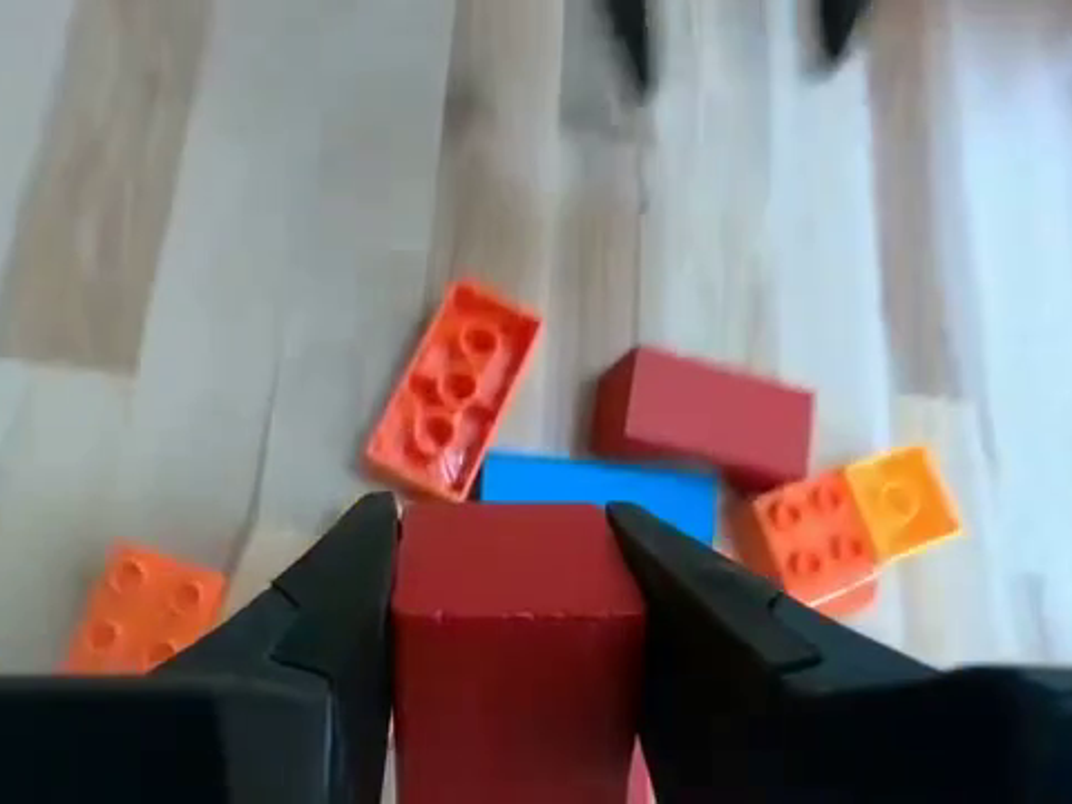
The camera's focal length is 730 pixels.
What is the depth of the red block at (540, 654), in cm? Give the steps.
Real span ≈ 2.8 cm
Endpoints: (394, 654), (642, 654)
Apparent span = 642 - 394 = 248 px
Depth = focal length × real span / apparent span = 730 × 2.8 / 248 = 8.2 cm
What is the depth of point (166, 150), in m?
0.246
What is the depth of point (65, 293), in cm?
22.8
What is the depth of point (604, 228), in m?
0.264
